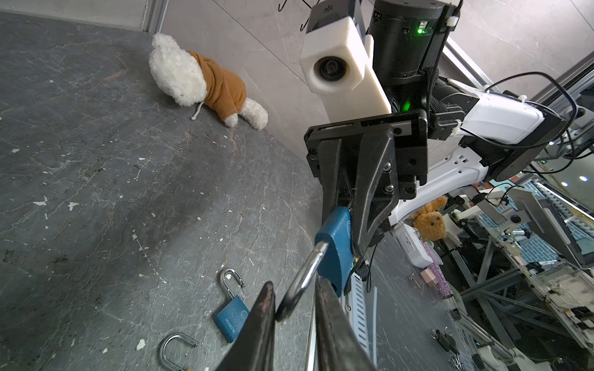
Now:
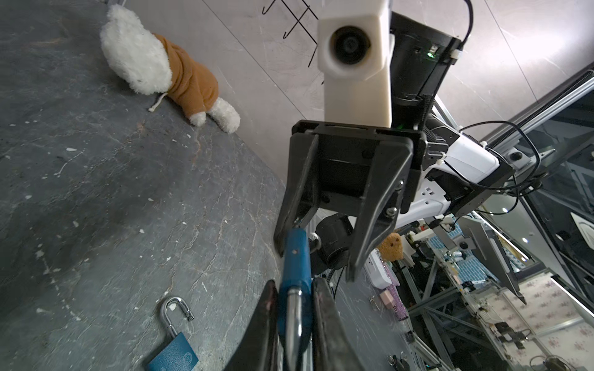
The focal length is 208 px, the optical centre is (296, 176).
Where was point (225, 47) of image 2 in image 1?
[248, 49]
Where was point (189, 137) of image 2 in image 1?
[226, 138]
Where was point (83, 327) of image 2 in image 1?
[169, 288]
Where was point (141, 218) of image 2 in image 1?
[197, 208]
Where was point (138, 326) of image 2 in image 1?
[205, 289]
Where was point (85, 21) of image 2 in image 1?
[135, 51]
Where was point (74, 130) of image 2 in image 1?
[141, 143]
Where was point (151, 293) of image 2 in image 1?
[211, 266]
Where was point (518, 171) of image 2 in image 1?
[580, 129]
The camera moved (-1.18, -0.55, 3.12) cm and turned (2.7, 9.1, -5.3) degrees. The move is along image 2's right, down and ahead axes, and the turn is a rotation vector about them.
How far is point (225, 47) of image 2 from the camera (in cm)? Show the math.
In image 1: (248, 49)
Lens distortion: small, but non-square pixels can throw off triangulation
Depth by eye ≈ 60.9 cm
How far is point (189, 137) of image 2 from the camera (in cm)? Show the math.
In image 1: (226, 138)
Lens distortion: small
Without the rotation = (226, 138) rotated by (-2.7, -9.1, 5.3) degrees = (191, 138)
Disparity in x = 191 - 189 = 2 px, too small to triangulate
Depth by eye ≈ 45.9 cm
